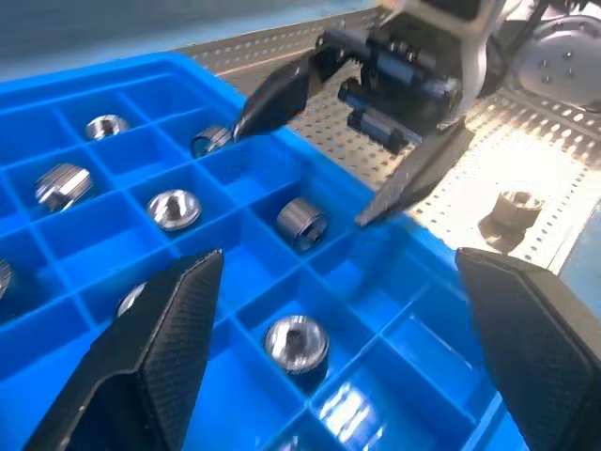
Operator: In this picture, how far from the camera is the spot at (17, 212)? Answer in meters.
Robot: The camera is 0.240m from the spot at (17, 212).
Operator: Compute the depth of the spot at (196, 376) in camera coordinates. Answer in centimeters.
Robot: I'd estimate 7.9cm.
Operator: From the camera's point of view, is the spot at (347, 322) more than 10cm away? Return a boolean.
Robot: true
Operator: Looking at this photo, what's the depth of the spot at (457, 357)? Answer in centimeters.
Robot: I'd say 21.5cm.
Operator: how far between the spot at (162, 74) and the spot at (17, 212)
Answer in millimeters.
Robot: It comes to 163mm.
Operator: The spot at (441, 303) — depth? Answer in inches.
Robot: Estimated at 8.5in.
